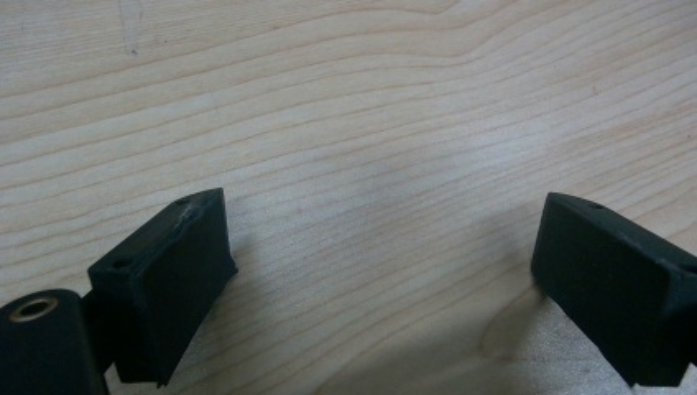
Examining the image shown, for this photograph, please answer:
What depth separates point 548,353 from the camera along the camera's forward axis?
91mm

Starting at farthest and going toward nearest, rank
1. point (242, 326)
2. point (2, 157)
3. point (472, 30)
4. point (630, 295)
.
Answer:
point (472, 30) → point (2, 157) → point (242, 326) → point (630, 295)

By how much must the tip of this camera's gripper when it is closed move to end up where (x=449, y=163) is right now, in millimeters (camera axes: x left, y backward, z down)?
(-23, -2, -18)

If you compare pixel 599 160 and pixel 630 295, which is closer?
pixel 630 295

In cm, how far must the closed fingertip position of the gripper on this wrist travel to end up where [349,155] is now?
2.3

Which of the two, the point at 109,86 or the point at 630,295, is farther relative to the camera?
the point at 109,86

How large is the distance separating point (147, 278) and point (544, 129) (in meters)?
0.124

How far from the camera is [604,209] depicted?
0.241ft

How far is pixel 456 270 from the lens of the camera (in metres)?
0.100

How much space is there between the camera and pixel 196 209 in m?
0.078

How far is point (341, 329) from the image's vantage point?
0.307 feet

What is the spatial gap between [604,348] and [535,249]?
35 millimetres

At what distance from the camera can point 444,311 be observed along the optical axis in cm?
9.5

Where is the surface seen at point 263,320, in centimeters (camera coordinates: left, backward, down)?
(2.3, -9.5, 3.2)

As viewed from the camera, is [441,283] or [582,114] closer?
[441,283]

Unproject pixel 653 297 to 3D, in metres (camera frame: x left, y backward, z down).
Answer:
(-0.048, -0.056, 0.016)

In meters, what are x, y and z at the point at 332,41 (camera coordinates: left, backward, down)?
(0.006, -0.139, -0.061)

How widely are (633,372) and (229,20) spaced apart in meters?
0.164

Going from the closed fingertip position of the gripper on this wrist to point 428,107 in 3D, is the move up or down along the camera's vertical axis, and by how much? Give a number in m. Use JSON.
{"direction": "up", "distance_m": 0.039}

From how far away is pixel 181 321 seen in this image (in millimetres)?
70

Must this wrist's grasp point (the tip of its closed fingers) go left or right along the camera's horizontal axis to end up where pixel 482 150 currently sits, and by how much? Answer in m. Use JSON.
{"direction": "right", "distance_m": 0.035}

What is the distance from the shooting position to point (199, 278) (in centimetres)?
7.7

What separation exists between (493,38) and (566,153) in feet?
0.182

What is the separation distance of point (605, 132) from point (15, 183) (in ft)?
0.636

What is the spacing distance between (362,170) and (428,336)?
52 mm

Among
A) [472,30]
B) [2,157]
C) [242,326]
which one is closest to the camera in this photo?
[242,326]

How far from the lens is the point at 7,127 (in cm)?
12.1
